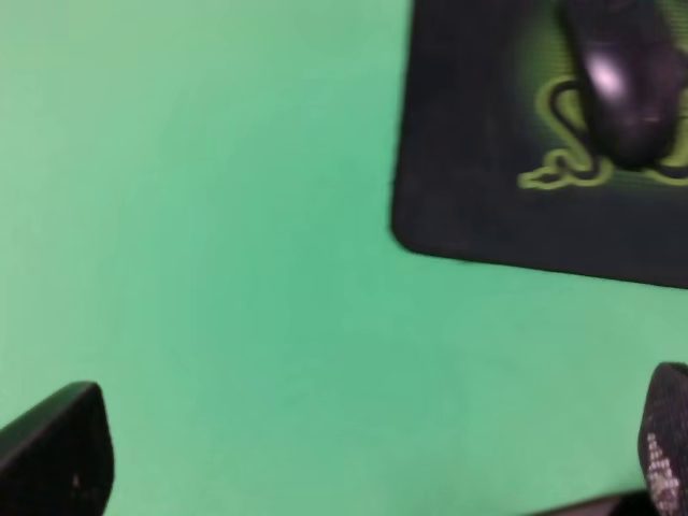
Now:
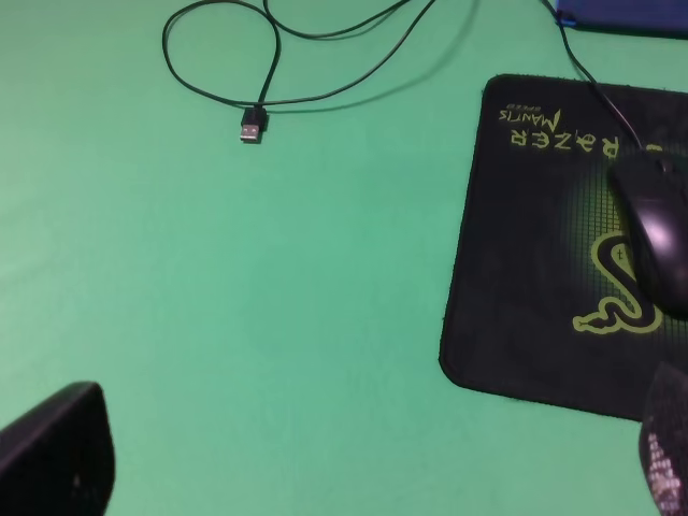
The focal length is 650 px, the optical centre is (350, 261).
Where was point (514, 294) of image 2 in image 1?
[461, 152]
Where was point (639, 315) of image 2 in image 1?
[588, 167]
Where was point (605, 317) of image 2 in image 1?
[554, 172]
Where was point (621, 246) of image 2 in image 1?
[571, 93]
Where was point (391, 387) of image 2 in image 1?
[341, 260]
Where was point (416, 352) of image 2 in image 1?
[363, 221]
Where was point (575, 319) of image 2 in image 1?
[523, 176]
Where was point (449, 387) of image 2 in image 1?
[399, 255]
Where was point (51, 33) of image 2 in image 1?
out of view
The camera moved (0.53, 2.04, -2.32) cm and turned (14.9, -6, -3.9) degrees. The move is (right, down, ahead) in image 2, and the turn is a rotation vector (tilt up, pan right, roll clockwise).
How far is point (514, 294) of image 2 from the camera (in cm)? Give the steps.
Match in image 1: (461, 152)
Lens distortion: small
With the camera's turn undone = (461, 152) rotated by (-14.9, 6, 3.9) degrees = (533, 332)
Parallax in y = 332 - 294 = 38 px
Pixels from centre = 332 - 261 = 71 px
Depth = (focal length * move down - pixels from centre * move ahead) / parallax = (650 * 2.04 - 71 * (-2.32)) / 38 = (1326 - (-164.72)) / 38 = 1490.72 / 38 = 39.2 cm
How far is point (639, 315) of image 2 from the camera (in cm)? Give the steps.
Match in image 1: (588, 167)
Lens distortion: small
With the camera's turn undone = (588, 167) rotated by (-14.9, 6, 3.9) degrees = (669, 356)
Parallax in y = 356 - 315 = 41 px
Pixels from centre = 356 - 261 = 95 px
Depth = (focal length * move down - pixels from centre * move ahead) / parallax = (650 * 2.04 - 95 * (-2.32)) / 41 = (1326 - (-220.4)) / 41 = 1546.4 / 41 = 37.7 cm
